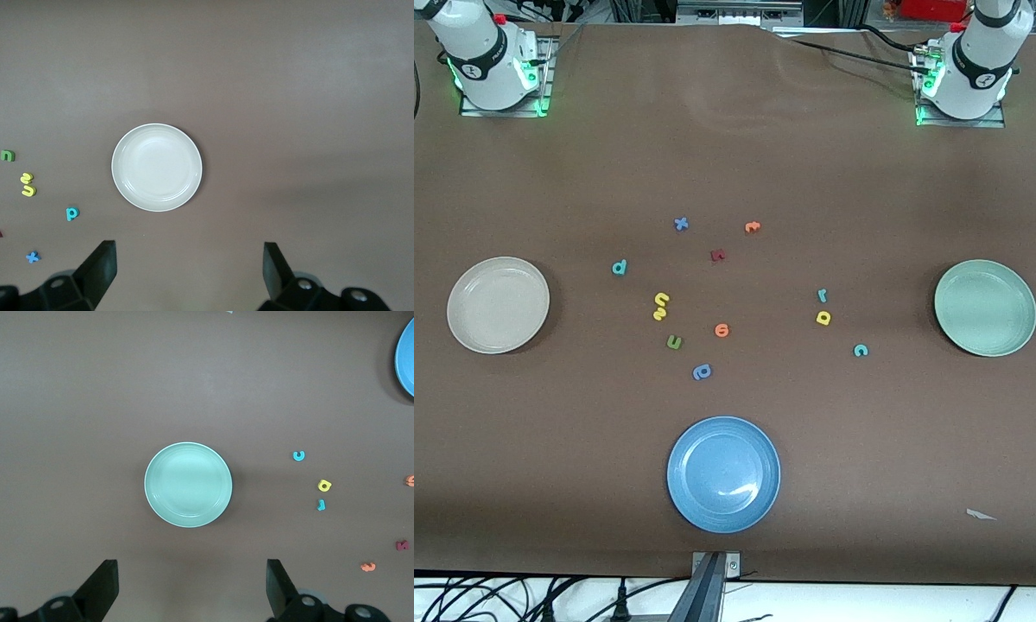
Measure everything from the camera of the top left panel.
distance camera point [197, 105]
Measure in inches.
Around 21.7in

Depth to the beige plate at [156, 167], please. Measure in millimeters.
Around 567mm

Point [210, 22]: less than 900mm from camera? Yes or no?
Yes

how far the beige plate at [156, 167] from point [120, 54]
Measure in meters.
Around 0.255m

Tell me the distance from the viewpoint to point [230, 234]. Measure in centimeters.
Around 60.2cm

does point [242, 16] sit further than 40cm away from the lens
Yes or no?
Yes

